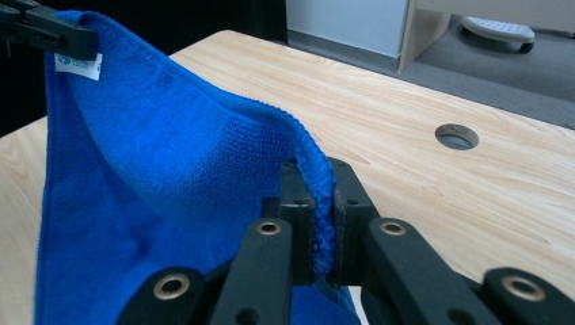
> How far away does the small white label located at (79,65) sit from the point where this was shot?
Around 21.4cm
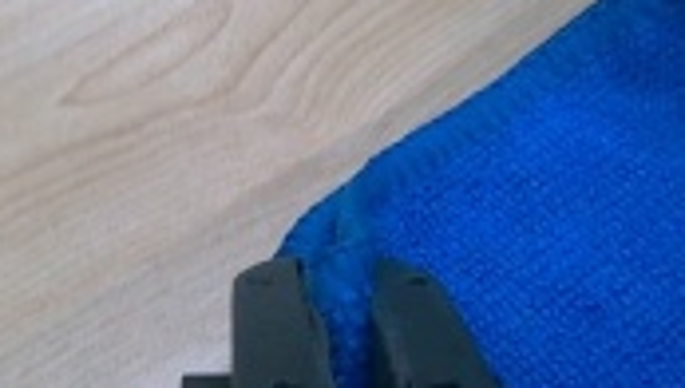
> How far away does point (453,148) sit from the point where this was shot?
Around 12.2cm
